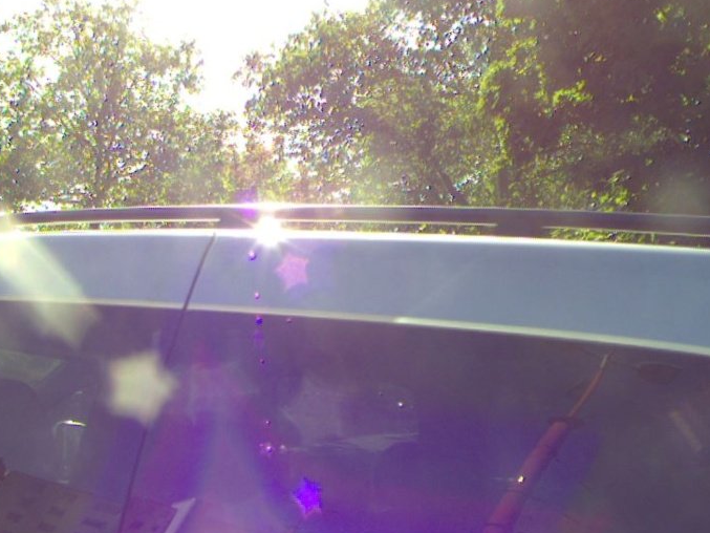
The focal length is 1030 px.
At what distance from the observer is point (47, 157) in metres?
35.3

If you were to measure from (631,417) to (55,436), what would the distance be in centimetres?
131

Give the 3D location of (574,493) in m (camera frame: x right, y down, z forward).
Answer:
(0.31, 0.31, 1.47)

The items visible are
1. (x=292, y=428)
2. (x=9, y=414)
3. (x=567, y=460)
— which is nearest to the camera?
(x=567, y=460)

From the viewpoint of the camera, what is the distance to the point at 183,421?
1.78 metres

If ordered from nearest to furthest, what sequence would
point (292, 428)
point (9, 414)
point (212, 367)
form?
point (292, 428) < point (212, 367) < point (9, 414)

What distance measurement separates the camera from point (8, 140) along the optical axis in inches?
1327

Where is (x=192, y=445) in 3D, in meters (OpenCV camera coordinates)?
(-0.28, 0.30, 1.78)

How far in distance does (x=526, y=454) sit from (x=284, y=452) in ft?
1.30

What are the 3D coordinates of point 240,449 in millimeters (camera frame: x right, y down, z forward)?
(-198, 305, 1764)

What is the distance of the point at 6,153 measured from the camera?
3617 cm

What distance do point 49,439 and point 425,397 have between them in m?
0.89

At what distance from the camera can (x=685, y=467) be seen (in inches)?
57.7

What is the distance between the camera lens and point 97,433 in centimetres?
216

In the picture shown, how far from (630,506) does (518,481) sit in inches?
6.2

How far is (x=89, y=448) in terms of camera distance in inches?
85.1

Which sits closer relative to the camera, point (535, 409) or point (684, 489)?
point (684, 489)

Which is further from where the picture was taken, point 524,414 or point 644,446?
point 524,414

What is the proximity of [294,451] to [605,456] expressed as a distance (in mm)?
536

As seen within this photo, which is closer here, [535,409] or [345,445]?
[535,409]

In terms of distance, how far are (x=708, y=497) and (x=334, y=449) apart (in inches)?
29.9

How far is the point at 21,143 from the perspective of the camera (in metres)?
34.3

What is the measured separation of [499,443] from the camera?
5.14ft
